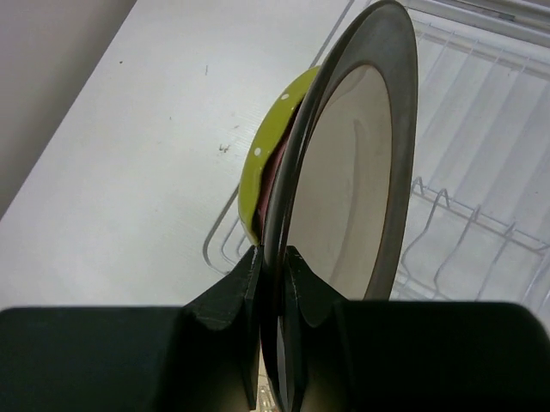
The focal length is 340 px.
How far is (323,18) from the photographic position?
481mm

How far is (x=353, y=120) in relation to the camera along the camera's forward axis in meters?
0.19

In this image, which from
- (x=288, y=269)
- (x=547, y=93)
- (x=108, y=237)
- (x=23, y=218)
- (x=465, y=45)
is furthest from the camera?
(x=23, y=218)

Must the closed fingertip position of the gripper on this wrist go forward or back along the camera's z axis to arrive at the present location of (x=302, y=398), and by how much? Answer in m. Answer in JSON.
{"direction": "back", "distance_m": 0.078}

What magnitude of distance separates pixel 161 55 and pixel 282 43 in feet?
0.64

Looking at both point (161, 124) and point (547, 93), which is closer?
point (547, 93)

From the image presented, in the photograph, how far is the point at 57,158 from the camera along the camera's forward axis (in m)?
0.54

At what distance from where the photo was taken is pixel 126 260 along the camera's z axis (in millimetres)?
468

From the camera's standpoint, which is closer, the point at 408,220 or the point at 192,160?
the point at 408,220

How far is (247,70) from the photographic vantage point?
1.610ft

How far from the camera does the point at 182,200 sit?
1.539 feet

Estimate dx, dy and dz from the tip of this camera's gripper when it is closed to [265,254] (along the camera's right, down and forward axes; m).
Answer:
(-0.002, -0.004, -0.037)

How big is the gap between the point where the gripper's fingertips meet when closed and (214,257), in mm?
305

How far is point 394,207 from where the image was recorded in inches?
10.59

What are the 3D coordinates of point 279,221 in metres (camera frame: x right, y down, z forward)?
(0.003, 0.005, 0.112)

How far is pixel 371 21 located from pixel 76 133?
1.737 feet

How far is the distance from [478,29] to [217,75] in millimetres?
351

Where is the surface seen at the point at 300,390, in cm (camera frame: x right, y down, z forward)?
(0.6, 3.9, 7.0)

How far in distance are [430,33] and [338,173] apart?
0.36 m

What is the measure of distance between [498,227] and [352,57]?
1.046 ft

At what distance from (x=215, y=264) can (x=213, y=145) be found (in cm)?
16.6

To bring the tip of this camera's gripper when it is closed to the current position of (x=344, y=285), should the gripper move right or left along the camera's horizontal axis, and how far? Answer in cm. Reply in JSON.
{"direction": "right", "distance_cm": 4.7}

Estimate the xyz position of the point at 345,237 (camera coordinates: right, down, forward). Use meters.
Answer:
(0.046, 0.021, 0.213)

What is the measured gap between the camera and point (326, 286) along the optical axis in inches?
3.75

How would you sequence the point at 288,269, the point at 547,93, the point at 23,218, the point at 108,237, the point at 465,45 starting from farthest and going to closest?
the point at 23,218
the point at 108,237
the point at 465,45
the point at 547,93
the point at 288,269

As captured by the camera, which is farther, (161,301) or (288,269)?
(161,301)

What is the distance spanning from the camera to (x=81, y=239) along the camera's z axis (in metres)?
0.49
